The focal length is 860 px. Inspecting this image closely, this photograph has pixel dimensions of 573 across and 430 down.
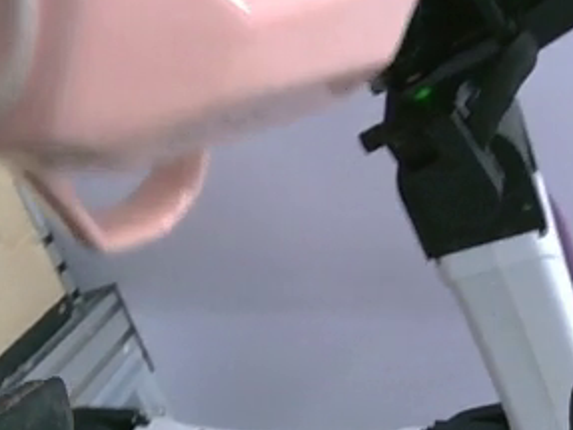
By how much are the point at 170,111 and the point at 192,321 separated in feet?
2.410

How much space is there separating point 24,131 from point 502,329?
32.2cm

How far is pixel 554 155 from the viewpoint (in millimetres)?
716

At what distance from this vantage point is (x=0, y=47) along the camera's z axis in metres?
0.130

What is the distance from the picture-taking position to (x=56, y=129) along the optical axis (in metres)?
0.134

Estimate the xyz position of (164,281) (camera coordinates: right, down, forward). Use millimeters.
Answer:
(-118, 66, 859)

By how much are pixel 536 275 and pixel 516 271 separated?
1.0 cm

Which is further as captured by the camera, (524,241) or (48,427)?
(524,241)

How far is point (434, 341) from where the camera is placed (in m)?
0.801

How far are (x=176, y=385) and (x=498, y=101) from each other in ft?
2.054

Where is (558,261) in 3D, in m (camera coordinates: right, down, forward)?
(0.128, 0.022, 0.394)

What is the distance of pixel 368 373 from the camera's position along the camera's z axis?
2.727 feet

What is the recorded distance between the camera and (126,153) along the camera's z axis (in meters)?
0.149

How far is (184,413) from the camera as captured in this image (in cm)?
90.7

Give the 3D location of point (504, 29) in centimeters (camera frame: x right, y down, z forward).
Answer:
(8.5, -7.2, 33.1)

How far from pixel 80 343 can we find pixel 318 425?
0.816ft

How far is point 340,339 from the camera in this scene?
82.7 centimetres

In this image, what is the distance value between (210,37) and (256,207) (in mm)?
662

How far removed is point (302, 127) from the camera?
767mm
